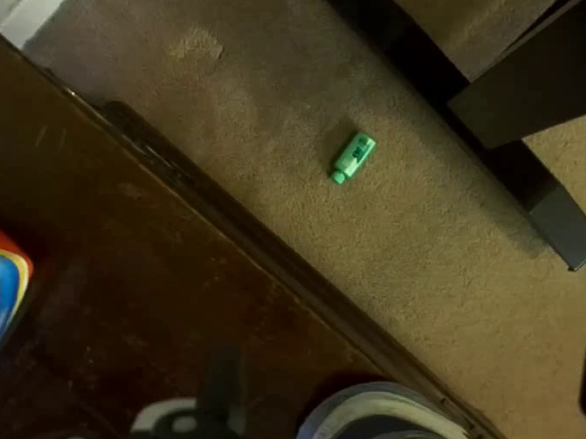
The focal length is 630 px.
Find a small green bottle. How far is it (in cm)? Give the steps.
Pixel: (353, 157)
Endpoints: (332, 181), (370, 136)
Apparent span = sqrt((370 - 332)^2 + (181 - 136)^2) = 59 px
True span: about 10.3 cm
Depth = focal length * true span / apparent span = 630 * 10.3 / 59 = 110.0 cm
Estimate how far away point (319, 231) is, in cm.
115.7
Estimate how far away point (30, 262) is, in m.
0.36
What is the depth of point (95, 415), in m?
0.38
